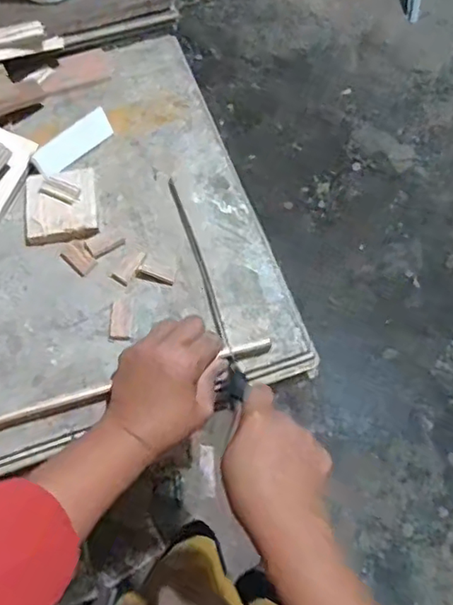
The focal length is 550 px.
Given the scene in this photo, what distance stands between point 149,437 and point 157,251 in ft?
0.64

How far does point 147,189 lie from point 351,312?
993 mm

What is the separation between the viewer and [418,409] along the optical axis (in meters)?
1.34

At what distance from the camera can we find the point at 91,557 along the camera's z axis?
1.18 metres

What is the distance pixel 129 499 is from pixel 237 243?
0.85 metres

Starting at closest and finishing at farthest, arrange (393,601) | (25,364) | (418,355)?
(25,364), (393,601), (418,355)

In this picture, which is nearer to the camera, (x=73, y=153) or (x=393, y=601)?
(x=73, y=153)

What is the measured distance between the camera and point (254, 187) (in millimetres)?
1587

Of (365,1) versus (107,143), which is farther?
(365,1)

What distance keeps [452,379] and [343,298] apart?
0.32 meters

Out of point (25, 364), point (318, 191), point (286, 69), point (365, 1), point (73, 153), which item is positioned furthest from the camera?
point (365, 1)

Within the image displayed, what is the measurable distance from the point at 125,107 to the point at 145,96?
0.104 feet

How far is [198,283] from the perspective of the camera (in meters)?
0.54

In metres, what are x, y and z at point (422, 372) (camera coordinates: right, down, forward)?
(0.472, 0.165, 1.386)

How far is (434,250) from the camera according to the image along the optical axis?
1.56 metres

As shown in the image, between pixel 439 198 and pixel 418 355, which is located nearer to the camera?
pixel 418 355

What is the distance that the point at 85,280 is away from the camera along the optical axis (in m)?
0.54

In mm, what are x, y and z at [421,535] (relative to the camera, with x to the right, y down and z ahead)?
(409, 486, 1249)

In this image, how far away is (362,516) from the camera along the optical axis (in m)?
1.25

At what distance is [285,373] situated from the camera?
0.53m

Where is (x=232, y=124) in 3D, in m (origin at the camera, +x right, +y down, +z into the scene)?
(0.017, -0.538, 1.617)

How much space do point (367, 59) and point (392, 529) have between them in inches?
54.72

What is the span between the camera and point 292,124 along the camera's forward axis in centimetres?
163.9
